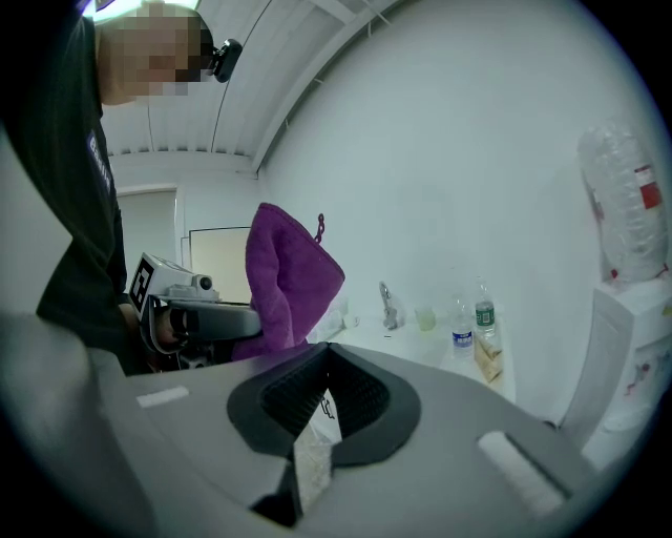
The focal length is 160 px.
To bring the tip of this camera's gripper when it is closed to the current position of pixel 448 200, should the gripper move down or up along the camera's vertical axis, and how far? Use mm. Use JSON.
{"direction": "up", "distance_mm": 332}

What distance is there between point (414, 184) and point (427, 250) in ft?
1.07

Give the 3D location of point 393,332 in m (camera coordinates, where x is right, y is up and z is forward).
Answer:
(0.308, -0.348, 0.750)

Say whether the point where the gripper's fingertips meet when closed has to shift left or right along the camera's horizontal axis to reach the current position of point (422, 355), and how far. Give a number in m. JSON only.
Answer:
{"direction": "right", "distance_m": 0.374}

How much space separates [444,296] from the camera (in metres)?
0.63

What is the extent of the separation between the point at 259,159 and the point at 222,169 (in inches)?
20.07

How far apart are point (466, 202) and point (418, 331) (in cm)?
60.9

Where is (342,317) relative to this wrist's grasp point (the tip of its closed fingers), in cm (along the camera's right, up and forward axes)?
(7.0, -29.7, 90.6)

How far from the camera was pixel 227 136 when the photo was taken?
1380 mm

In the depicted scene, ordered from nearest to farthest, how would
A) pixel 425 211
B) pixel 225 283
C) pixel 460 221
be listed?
1. pixel 460 221
2. pixel 425 211
3. pixel 225 283

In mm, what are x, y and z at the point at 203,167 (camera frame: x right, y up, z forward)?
(-1599, 1196, 1439)

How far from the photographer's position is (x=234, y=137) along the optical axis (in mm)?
1438

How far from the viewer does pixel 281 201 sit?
5.247ft

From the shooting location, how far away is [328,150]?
1040 millimetres

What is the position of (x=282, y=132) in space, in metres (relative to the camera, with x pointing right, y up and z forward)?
(-0.591, 1.551, 1.503)

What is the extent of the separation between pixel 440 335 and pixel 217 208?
217.6 cm

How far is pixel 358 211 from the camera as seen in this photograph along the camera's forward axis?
92.8cm

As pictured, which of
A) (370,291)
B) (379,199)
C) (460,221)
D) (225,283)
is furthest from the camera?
(225,283)

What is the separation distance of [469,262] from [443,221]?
0.21 meters

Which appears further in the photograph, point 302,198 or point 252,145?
point 252,145

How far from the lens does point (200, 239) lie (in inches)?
43.84

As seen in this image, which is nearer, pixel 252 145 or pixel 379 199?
pixel 379 199

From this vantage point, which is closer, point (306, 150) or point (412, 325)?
point (412, 325)

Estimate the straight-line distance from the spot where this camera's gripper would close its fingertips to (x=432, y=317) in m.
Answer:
0.72

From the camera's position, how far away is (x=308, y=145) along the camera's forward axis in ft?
3.94

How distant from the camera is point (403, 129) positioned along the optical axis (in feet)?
2.09

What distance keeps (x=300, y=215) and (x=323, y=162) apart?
494 mm
